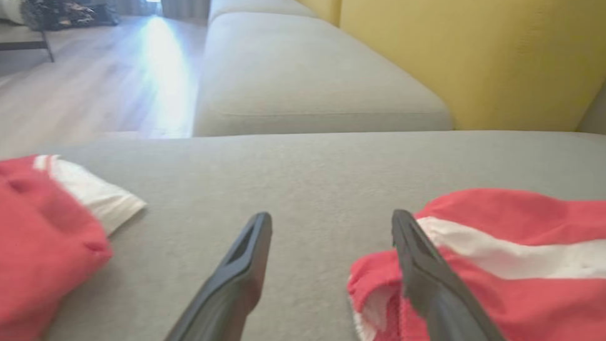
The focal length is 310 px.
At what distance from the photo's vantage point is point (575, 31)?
549 mm

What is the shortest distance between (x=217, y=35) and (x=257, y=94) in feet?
1.811

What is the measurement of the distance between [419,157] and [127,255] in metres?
0.325

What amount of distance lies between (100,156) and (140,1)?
3512 mm

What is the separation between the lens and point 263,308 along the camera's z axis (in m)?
0.200

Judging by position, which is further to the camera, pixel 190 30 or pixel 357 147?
pixel 190 30

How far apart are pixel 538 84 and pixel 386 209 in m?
0.561

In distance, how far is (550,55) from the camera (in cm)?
56.8

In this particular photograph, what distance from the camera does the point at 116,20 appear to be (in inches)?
110.52

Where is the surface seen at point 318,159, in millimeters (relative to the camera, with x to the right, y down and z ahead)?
(19, -13, 370)

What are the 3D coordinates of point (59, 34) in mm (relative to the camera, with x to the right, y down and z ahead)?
(-1794, -1007, 2411)

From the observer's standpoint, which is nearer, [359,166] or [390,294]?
[390,294]

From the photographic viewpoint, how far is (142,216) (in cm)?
27.2

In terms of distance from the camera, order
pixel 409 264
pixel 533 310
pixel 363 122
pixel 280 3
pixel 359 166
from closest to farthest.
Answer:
pixel 409 264, pixel 533 310, pixel 359 166, pixel 363 122, pixel 280 3

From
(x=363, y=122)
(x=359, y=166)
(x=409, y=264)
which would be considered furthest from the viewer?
(x=363, y=122)

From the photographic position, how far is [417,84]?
766mm

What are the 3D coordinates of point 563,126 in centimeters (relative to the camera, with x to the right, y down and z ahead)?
(63.1, -11.1, 68.4)

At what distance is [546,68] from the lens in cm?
58.3

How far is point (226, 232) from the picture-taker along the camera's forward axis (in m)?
0.257

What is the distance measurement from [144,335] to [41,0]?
3274 millimetres

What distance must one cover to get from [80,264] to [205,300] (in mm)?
151

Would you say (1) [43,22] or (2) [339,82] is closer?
(2) [339,82]

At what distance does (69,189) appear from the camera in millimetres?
262
